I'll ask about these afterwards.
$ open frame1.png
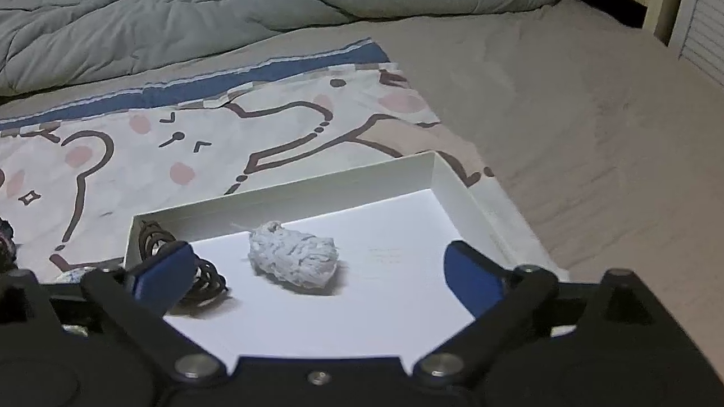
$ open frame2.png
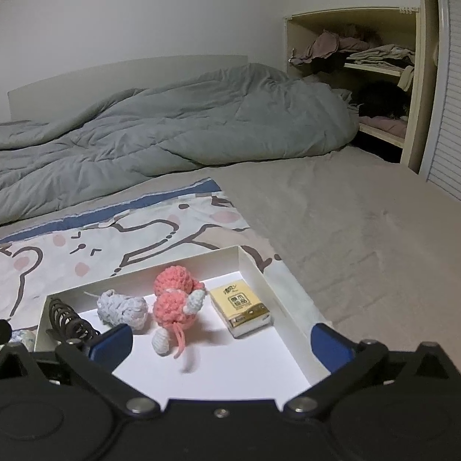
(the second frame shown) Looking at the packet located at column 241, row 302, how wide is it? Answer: A gripper closing on the packet located at column 241, row 302 needs an opening of about 5.6 centimetres.
